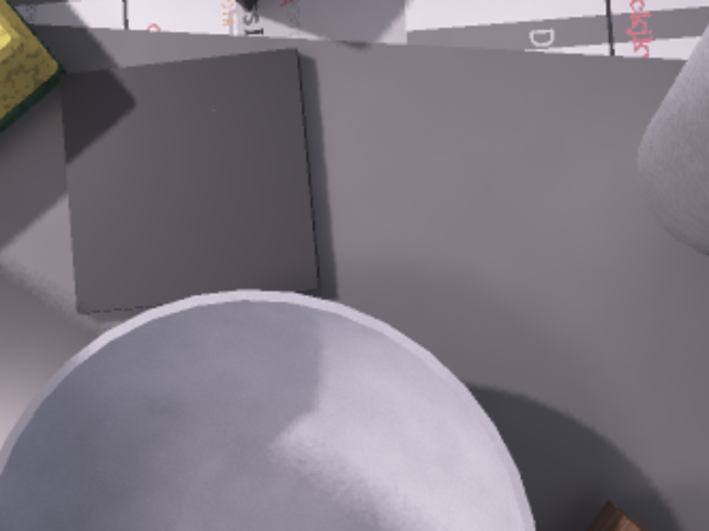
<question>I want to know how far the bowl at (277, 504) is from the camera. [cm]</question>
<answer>25.4</answer>
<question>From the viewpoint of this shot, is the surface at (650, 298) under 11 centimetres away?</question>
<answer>No</answer>
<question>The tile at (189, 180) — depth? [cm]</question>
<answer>26.4</answer>
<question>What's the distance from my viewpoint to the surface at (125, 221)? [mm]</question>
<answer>265</answer>
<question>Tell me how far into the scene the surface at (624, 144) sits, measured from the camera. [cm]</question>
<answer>25.6</answer>
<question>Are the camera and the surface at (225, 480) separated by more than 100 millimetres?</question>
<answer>Yes</answer>
